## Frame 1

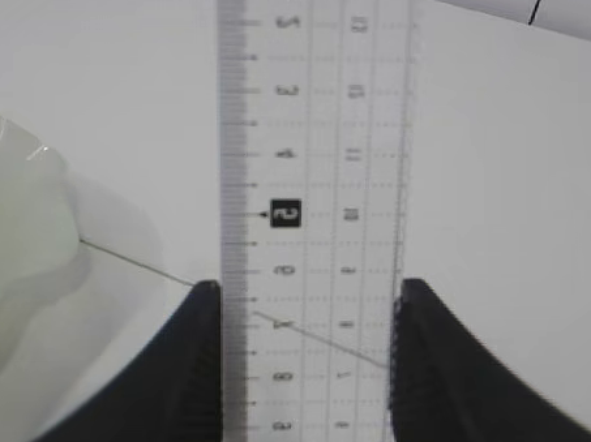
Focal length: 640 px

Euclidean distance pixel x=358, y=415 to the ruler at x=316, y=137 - 0.055 m.
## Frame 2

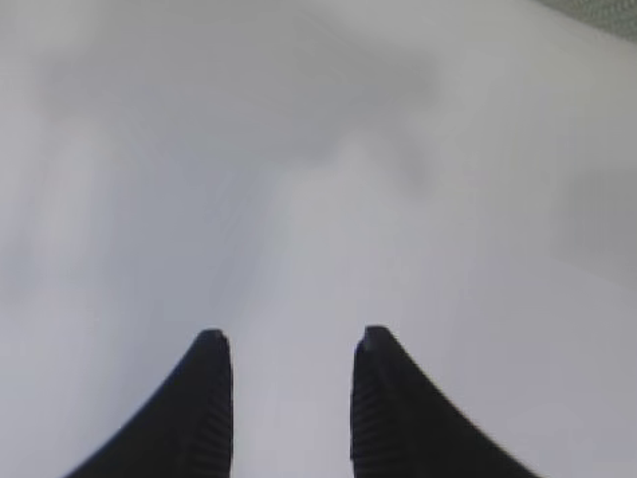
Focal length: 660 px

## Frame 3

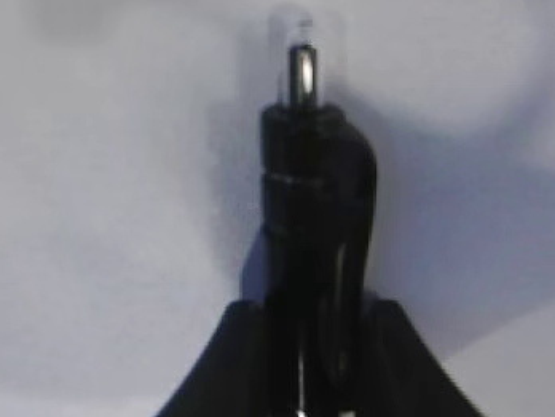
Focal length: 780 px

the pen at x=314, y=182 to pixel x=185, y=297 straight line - 0.035 m.
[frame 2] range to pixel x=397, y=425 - 0.085 m.
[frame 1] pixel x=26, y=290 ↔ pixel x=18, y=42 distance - 0.309 m.
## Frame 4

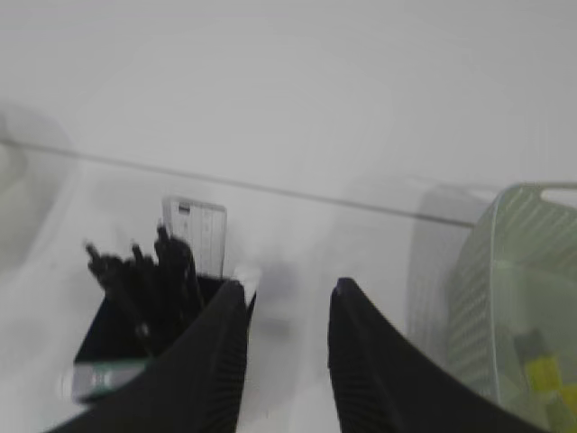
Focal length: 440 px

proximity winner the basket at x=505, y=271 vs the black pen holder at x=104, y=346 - The black pen holder.
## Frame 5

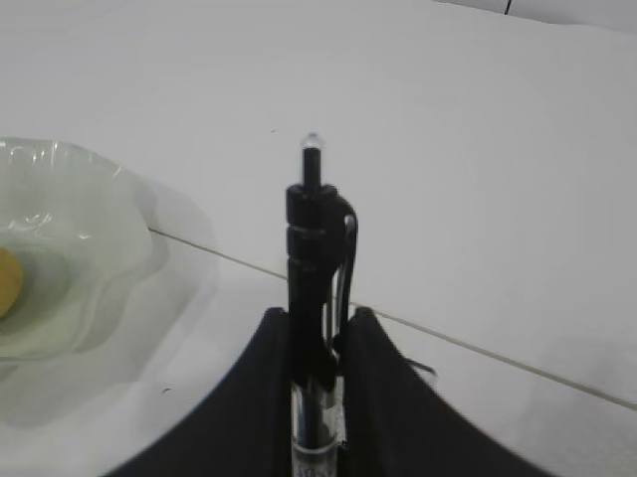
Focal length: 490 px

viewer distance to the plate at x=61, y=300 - 0.341 m.
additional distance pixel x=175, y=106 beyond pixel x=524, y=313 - 0.167 m.
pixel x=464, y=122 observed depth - 0.522 m.
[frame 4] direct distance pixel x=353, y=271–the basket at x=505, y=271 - 0.127 m.
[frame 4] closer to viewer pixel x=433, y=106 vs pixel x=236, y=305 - Pixel x=236, y=305.
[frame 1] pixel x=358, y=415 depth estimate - 0.126 m.
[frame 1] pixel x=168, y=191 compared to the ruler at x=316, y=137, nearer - The ruler at x=316, y=137.
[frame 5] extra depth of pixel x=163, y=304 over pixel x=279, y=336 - 0.248 m.
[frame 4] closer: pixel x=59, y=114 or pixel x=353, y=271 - Pixel x=353, y=271.
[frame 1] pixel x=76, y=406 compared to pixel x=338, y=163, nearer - Pixel x=338, y=163.
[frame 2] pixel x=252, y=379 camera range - 0.277 m.
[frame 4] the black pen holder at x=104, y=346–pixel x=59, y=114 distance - 0.285 m.
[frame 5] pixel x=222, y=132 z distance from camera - 0.491 m.
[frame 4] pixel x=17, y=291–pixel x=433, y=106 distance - 0.417 m.
